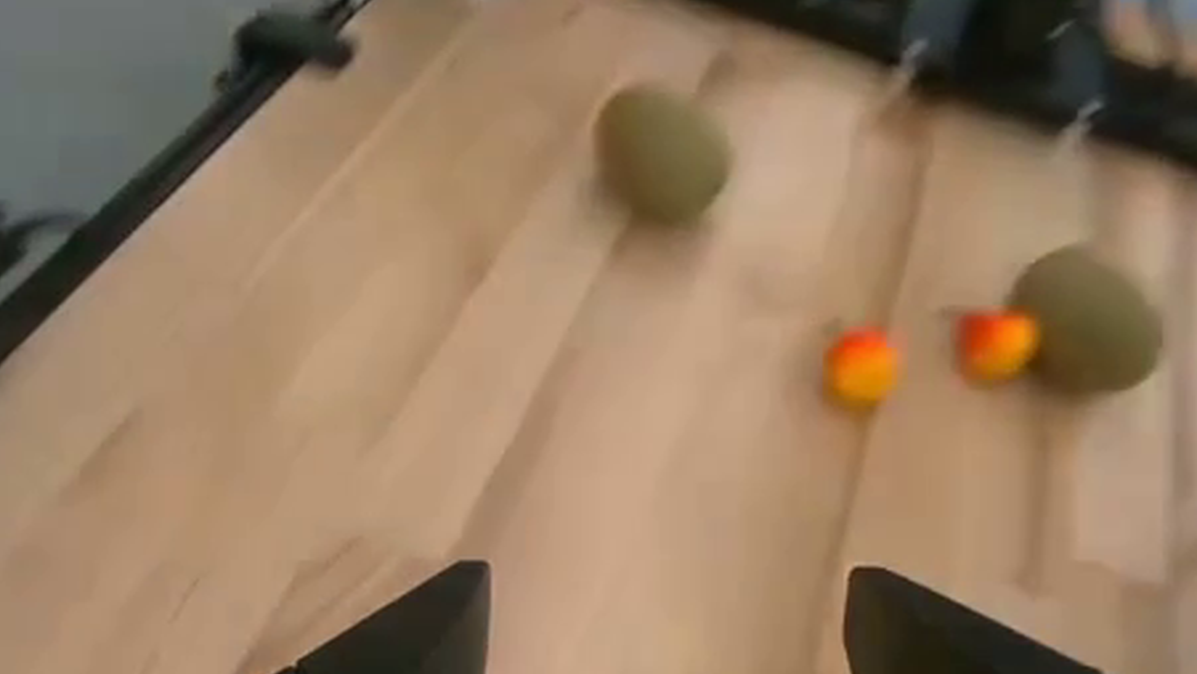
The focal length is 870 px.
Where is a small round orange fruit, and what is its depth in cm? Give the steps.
Location: (996, 333)
Opposite edges: (997, 311), (997, 380)
Size in pixels = 380 - 311 = 69 px
Real size ≈ 3.1 cm
Depth = focal length × real size / size in pixels = 870 × 3.1 / 69 = 39.1 cm
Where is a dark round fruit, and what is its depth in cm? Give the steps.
Location: (1102, 333)
Opposite edges: (1063, 251), (1112, 389)
Size in pixels = √((1112 - 1063)² + (389 - 251)²) = 146 px
Real size ≈ 6.6 cm
Depth = focal length × real size / size in pixels = 870 × 6.6 / 146 = 39.3 cm
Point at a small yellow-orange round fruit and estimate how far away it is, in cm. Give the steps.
Location: (861, 359)
Opposite edges: (863, 327), (863, 407)
Size in pixels = 407 - 327 = 80 px
Real size ≈ 3.4 cm
Depth = focal length × real size / size in pixels = 870 × 3.4 / 80 = 37.0 cm
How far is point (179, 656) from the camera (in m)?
0.28
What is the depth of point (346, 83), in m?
0.46
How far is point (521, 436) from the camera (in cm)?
35.1
